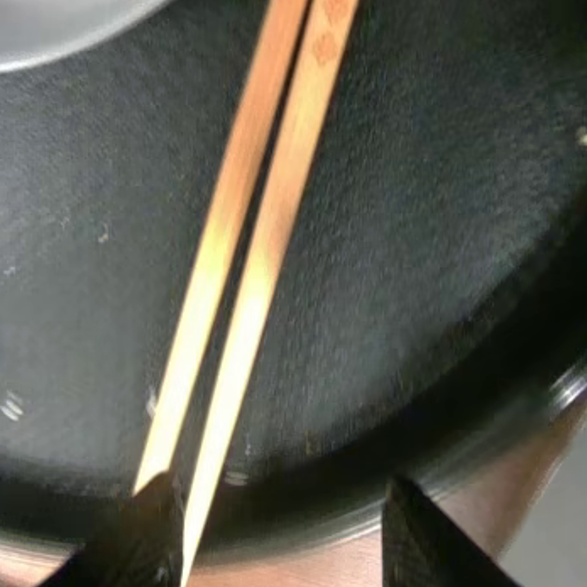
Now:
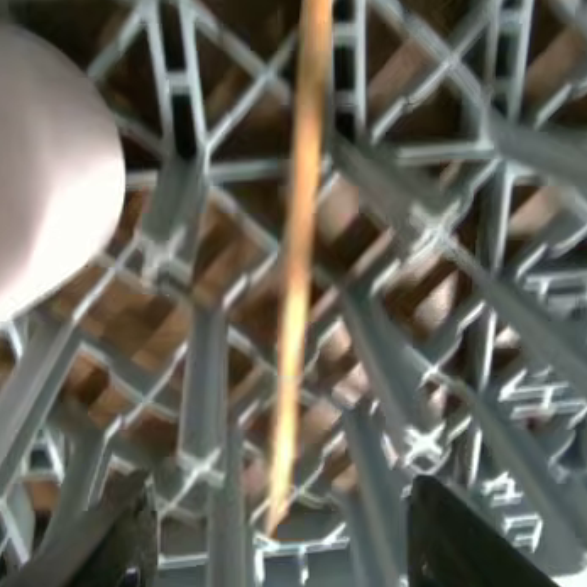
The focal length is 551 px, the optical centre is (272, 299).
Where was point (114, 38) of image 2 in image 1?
out of view
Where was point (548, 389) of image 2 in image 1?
out of view
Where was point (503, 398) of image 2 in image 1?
out of view
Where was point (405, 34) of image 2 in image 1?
out of view
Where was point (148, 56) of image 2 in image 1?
out of view
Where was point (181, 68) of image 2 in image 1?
out of view
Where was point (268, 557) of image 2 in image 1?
out of view
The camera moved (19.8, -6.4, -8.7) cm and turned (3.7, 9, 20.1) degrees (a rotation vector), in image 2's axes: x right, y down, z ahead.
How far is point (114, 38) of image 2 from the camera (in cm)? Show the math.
In image 1: out of view, so can't triangulate
Depth by eye ≈ 16.0 cm
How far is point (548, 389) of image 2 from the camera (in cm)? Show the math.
In image 1: out of view, so can't triangulate
Depth by eye ≈ 22.1 cm
